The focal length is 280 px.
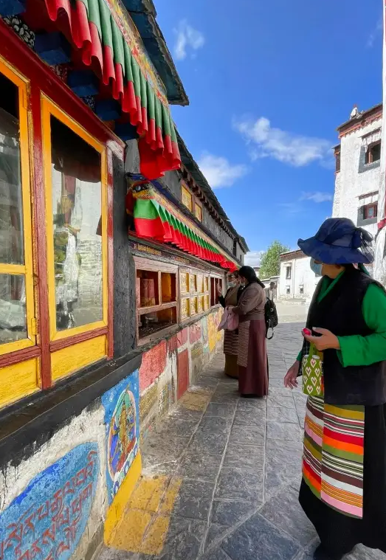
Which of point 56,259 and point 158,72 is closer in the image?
point 56,259

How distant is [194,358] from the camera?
17.9 feet

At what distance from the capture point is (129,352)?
8.50 ft

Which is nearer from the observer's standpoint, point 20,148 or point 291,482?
point 20,148

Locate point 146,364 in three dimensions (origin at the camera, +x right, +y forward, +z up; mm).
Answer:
(-543, 3224, -1001)

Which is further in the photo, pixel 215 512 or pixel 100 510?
pixel 215 512

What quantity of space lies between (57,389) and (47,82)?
1679 millimetres

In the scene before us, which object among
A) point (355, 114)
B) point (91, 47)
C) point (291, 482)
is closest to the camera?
point (91, 47)

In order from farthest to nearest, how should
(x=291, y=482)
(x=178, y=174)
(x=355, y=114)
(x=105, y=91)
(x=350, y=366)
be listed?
(x=355, y=114) → (x=178, y=174) → (x=291, y=482) → (x=105, y=91) → (x=350, y=366)

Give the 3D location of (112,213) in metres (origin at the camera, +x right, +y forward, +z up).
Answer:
(-0.67, 2.39, 0.54)

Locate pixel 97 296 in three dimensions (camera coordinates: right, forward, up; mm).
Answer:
(-722, 2138, -133)

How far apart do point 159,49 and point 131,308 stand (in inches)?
82.4

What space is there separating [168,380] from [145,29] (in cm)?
370

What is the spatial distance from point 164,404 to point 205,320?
308 cm

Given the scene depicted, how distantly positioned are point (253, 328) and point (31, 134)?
3847mm

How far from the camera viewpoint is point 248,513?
2.11 m

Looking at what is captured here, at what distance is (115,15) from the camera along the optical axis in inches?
62.2

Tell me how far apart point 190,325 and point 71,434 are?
376 cm

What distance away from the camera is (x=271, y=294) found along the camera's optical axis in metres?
28.8

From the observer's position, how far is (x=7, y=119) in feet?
4.45

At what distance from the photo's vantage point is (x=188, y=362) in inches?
199

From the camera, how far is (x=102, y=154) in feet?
7.29

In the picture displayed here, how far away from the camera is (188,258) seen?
5227 millimetres
